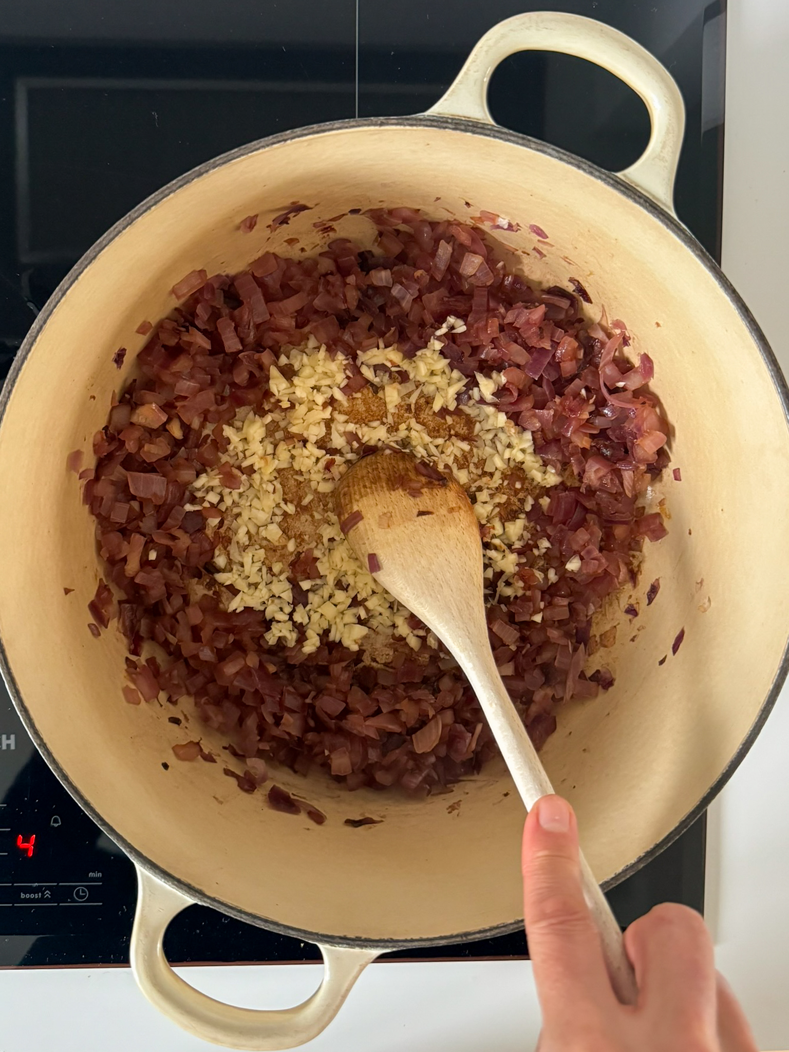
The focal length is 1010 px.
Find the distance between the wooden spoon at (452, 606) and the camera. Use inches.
14.3 inches
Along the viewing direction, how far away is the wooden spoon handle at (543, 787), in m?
0.317 meters
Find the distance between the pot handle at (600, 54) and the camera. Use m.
0.306 meters
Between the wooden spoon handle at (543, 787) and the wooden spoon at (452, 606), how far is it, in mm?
76 millimeters
